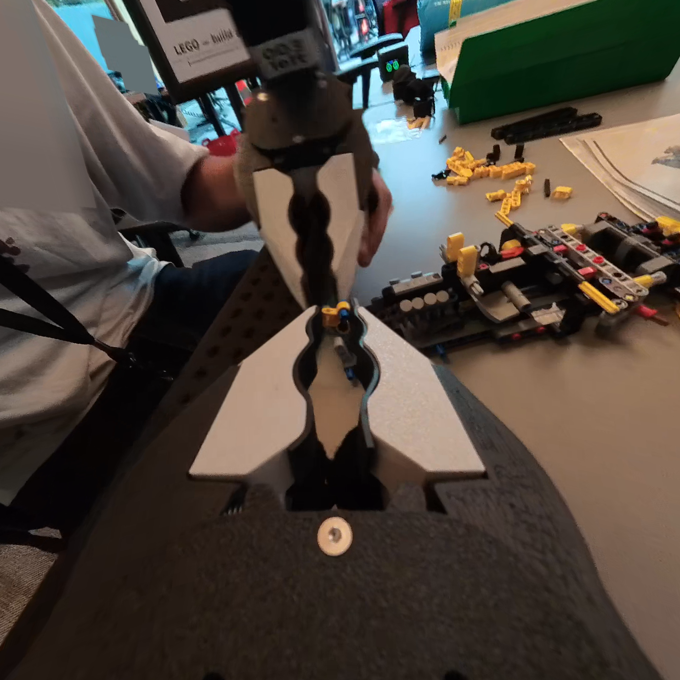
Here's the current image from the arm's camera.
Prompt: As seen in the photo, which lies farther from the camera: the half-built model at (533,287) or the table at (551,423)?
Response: The half-built model

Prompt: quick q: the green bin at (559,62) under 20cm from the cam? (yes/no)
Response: No

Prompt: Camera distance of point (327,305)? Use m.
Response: 0.186m

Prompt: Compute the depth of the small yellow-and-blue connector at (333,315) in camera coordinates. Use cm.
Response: 14.7cm

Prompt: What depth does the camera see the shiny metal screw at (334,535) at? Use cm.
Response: 5.3cm

